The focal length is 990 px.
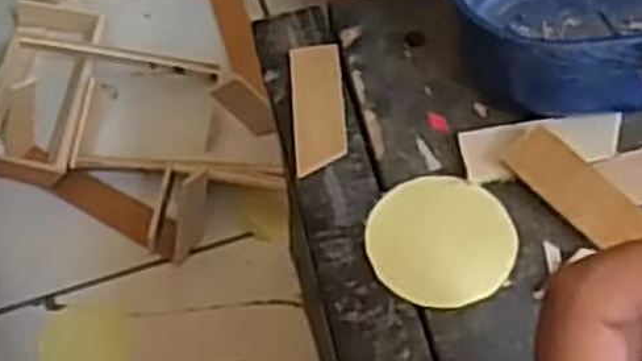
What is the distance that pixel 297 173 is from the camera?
0.39m

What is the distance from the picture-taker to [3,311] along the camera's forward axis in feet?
1.91

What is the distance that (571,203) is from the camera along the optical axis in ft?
1.20

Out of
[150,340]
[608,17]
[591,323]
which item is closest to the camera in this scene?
[591,323]

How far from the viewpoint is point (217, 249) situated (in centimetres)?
62.2

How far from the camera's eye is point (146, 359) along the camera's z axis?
56.7 centimetres

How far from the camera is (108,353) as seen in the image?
1.874 ft

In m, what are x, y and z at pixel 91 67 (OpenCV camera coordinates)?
(-0.157, -0.077, 0.670)

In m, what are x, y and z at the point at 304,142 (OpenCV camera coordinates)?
(-0.007, -0.015, 0.395)

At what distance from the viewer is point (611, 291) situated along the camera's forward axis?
0.664 ft

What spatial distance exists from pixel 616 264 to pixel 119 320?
0.42 m

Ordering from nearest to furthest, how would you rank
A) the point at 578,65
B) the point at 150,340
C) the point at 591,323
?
1. the point at 591,323
2. the point at 578,65
3. the point at 150,340

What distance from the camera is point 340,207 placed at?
0.38 metres

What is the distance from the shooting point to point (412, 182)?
0.38 meters

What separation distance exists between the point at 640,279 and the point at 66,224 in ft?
1.56

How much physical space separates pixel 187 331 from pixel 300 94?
221 millimetres

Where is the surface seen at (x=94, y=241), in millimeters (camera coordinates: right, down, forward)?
(-142, 38, 620)

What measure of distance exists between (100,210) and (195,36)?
15.8 centimetres

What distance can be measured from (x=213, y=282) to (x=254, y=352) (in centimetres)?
5.7

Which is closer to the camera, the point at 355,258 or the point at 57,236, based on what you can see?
the point at 355,258

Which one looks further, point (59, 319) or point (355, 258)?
point (59, 319)

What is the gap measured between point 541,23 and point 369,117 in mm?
86

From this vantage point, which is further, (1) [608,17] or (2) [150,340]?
(2) [150,340]
